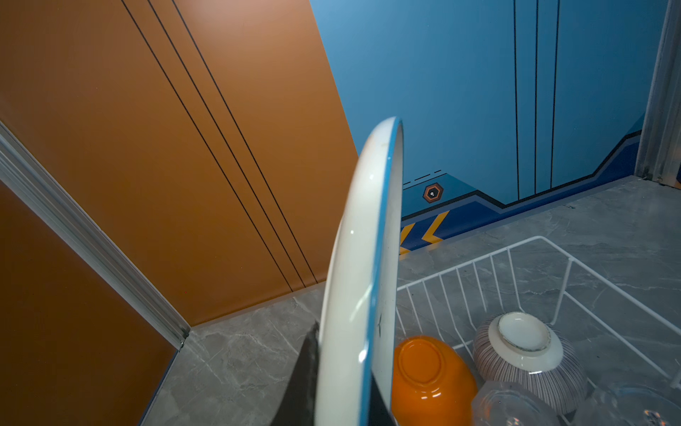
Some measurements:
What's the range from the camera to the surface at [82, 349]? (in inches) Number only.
18.4
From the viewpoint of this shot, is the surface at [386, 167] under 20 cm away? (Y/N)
Y
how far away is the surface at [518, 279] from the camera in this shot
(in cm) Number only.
42.8
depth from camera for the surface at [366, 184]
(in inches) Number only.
3.0
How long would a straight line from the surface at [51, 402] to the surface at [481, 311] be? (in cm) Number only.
74.7
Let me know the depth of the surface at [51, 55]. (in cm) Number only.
39.9
